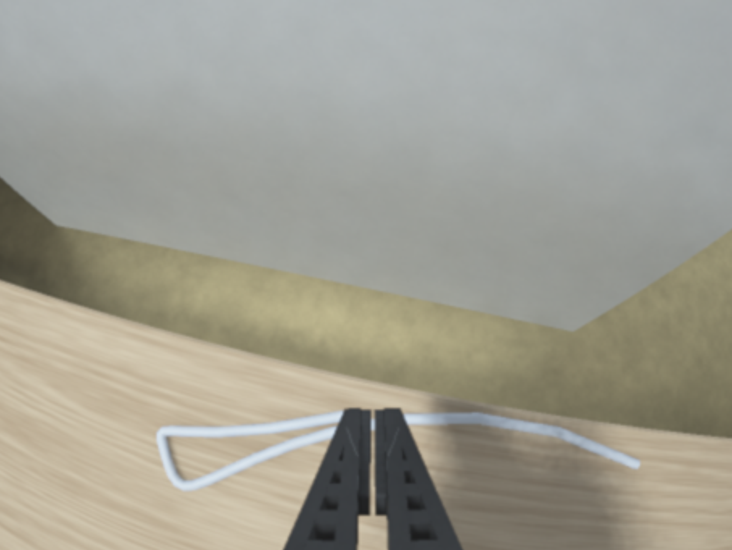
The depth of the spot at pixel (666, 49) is 27.8 centimeters.
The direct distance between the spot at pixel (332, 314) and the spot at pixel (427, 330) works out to 20.7 centimeters.
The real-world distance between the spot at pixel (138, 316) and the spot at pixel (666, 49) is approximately 106.5 centimeters.
